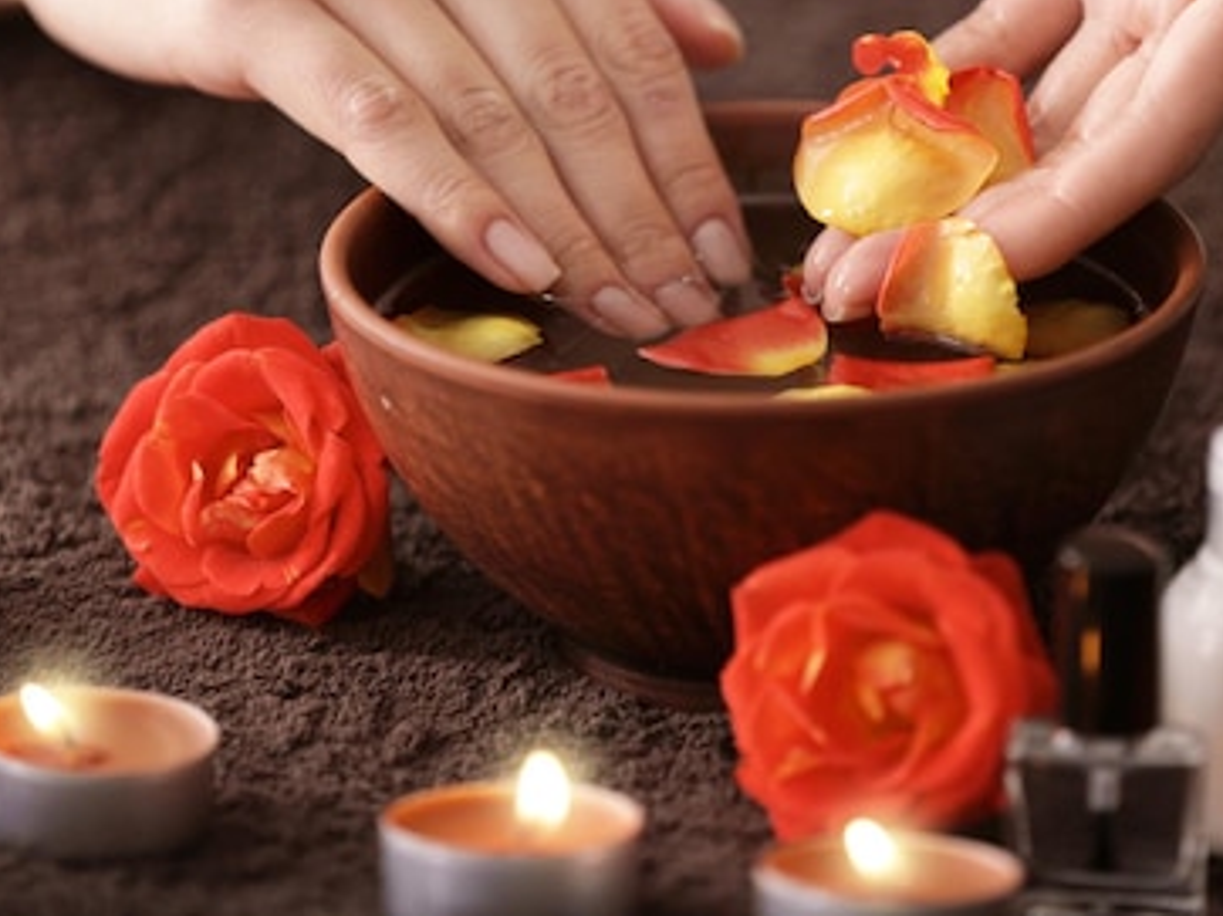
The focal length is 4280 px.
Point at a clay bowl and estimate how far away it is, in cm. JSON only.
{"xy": [734, 454], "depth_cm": 65.6}
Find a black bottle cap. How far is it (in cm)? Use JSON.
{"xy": [1106, 630], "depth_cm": 62.6}
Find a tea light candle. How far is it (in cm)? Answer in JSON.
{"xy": [86, 772], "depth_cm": 65.5}
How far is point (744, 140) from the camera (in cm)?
80.5
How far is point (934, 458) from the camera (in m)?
0.661
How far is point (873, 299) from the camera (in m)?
0.732
